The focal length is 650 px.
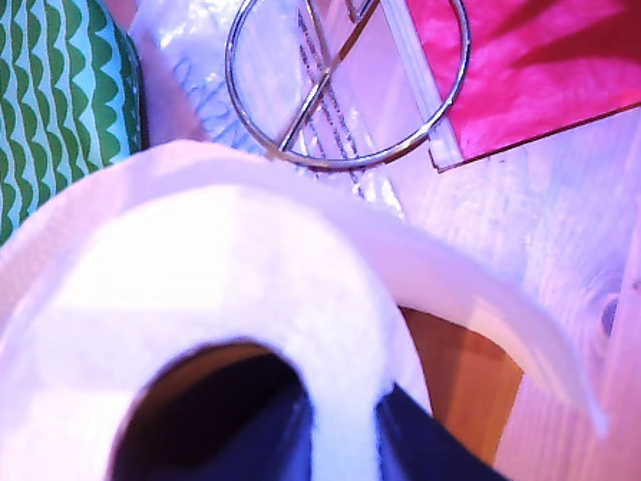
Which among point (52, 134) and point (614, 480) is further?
point (52, 134)

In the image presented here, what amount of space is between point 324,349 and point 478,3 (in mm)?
296

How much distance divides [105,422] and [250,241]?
0.135 ft

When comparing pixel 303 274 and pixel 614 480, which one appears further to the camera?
pixel 614 480

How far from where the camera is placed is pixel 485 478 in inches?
3.47

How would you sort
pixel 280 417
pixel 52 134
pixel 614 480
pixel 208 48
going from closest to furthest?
pixel 280 417, pixel 614 480, pixel 52 134, pixel 208 48

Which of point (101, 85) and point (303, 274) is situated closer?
point (303, 274)

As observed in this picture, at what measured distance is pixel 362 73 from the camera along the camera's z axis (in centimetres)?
36.0

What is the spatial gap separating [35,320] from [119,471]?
3.1 centimetres

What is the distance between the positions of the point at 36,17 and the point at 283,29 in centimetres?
13.0

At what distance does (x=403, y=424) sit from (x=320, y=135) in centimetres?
26.4

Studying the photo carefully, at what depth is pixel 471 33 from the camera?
0.354 meters

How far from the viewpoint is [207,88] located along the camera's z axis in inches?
14.67

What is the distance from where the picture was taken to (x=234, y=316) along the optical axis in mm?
118

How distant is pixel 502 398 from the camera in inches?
12.13

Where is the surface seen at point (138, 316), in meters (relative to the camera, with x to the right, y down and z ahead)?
(-0.034, 0.014, 0.119)

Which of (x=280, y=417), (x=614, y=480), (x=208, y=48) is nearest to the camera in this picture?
(x=280, y=417)

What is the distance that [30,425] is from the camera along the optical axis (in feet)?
0.375

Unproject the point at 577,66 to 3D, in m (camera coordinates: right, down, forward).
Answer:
(0.133, -0.090, 0.341)

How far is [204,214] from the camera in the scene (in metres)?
0.124

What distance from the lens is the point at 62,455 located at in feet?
0.370

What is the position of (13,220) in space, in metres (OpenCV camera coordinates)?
(-0.165, -0.011, 0.350)
